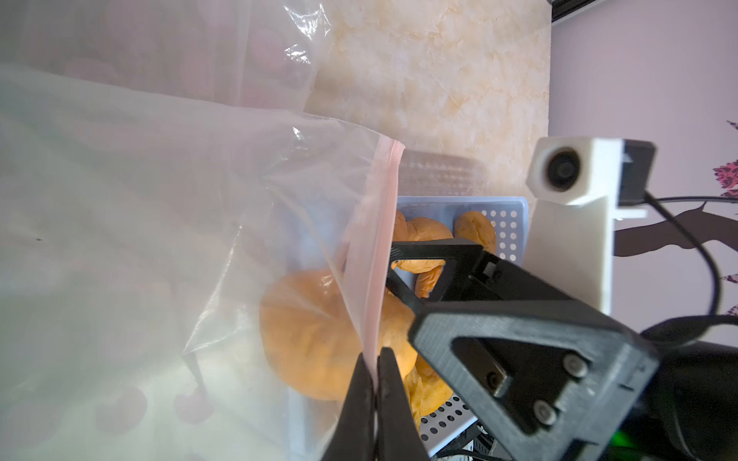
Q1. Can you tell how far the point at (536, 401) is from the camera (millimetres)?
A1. about 103 mm

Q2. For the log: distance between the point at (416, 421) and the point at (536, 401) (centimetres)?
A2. about 22.9 cm

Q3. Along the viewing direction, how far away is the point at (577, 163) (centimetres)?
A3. about 12.8 cm

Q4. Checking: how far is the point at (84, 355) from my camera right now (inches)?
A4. about 7.0 in

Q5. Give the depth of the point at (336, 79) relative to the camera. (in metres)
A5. about 0.278 m

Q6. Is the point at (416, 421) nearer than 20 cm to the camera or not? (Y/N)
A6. N

